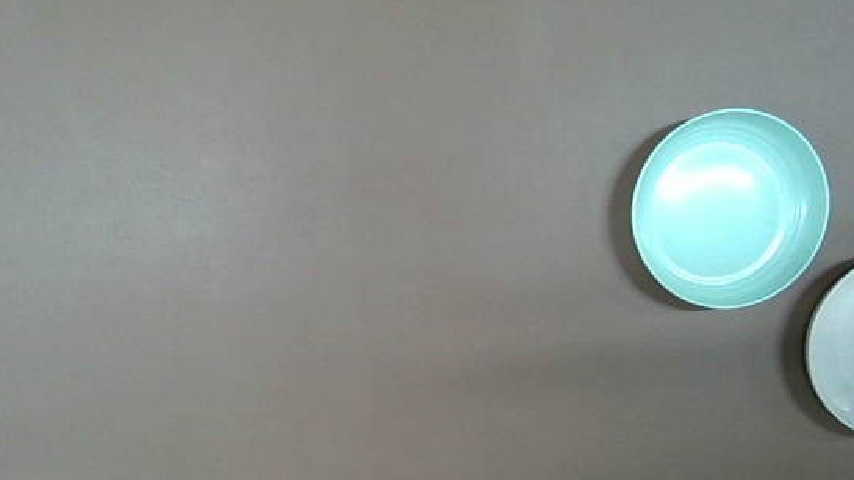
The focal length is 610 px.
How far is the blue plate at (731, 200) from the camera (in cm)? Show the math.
True size: about 19.7 cm
Opposite edges: (730, 110), (730, 307)
Size in pixels = 307 - 110 = 197 px
Distance = focal length * true size / size in pixels = 610 * 19.7 / 197 = 61.0 cm
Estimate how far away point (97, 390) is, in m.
0.647
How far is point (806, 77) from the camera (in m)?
0.614
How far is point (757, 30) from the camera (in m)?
0.609
